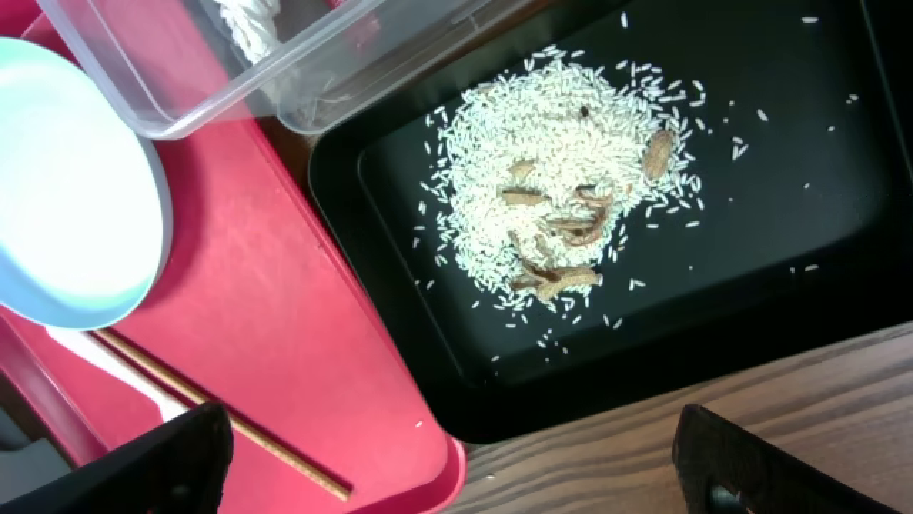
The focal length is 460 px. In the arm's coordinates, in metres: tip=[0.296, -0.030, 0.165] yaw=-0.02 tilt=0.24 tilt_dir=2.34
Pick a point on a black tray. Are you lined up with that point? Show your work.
Black tray: pixel (723, 316)
Where the gripper would land: (505, 240)
Gap right in the image ≈ 0.119 m
Gap up in the image ≈ -0.037 m
Image right, in the arm's axes = (cos(yaw), sin(yaw)) = (cos(-0.02), sin(-0.02)) = (1.000, -0.020)
Image up, in the arm's axes = (-sin(yaw), cos(yaw)) = (0.020, 1.000)
Move = gap right × image right + gap up × image up = 0.119 × (1.000, -0.020) + (-0.037) × (0.020, 1.000) = (0.118, -0.039) m
Target = tip + move = (0.296, -0.030) + (0.118, -0.039) = (0.414, -0.069) m
Distance to move = √(0.118² + (-0.039)²) = 0.124 m
Lined up (within 0.02 m)? 0.124 ≥ 0.02, so no
